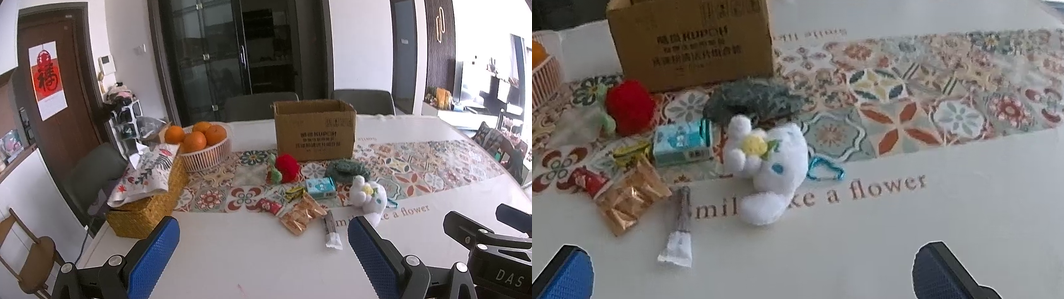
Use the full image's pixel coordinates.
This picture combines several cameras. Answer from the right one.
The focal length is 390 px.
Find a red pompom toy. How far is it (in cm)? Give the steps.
Pixel: (630, 108)
Endpoints: (619, 82), (643, 132)
Size in the image = √((643 - 619)² + (132 - 82)²) = 55 px
Actual size ≈ 7.8 cm
Distance from the camera = focal length · actual size / size in the image = 390 · 7.8 / 55 = 55.3 cm
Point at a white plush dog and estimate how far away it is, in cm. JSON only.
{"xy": [768, 165], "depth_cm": 39.2}
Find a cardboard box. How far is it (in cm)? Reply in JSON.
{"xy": [691, 35], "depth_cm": 54.7}
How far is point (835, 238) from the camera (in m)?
0.37
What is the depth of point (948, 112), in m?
0.49
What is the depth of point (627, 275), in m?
0.36
